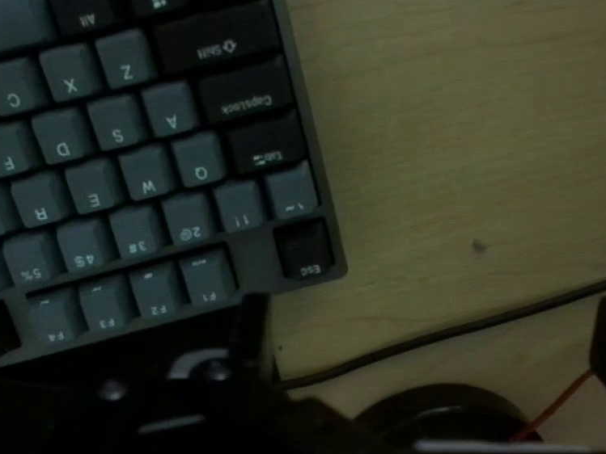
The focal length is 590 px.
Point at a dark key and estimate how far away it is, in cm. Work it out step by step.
Location: (213, 37)
Endpoints: (160, 50), (274, 22)
Apparent span = √((274 − 160)² + (50 − 22)²) = 117 px
Actual span ≈ 4.0 cm
Distance from the camera = focal length × actual span / apparent span = 590 × 4.0 / 117 = 20.2 cm
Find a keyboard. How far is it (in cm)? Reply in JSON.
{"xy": [69, 189], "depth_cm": 21.0}
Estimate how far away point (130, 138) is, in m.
0.208
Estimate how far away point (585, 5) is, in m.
0.241
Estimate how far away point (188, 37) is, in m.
0.201
